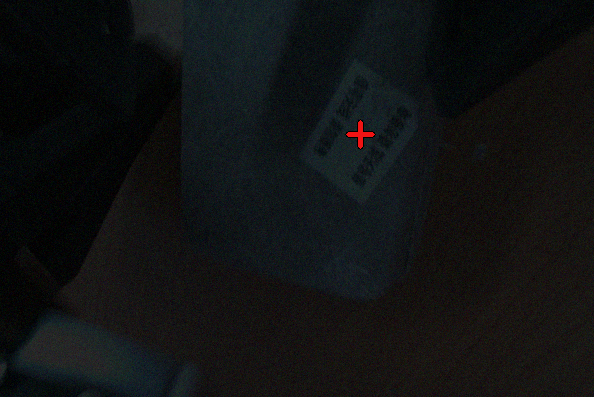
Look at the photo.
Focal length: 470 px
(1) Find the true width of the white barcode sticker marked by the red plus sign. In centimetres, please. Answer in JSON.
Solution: {"result_cm": 2.0}
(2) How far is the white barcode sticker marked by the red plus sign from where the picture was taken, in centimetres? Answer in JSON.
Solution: {"result_cm": 10.6}
